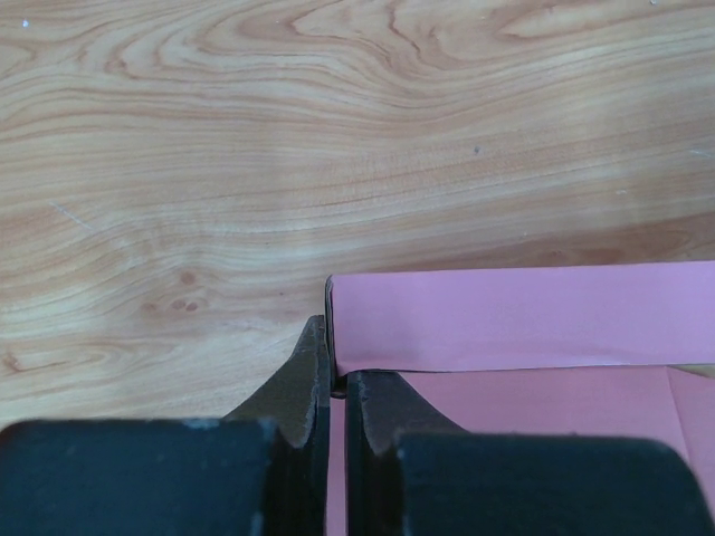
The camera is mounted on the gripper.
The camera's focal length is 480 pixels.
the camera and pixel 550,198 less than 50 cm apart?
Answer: yes
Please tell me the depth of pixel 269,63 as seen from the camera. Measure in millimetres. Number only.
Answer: 193
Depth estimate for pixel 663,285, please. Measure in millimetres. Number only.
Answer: 106
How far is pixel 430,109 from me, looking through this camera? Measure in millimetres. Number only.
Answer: 190
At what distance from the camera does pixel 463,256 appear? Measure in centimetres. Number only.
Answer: 18.6
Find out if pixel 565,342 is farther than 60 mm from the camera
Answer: yes
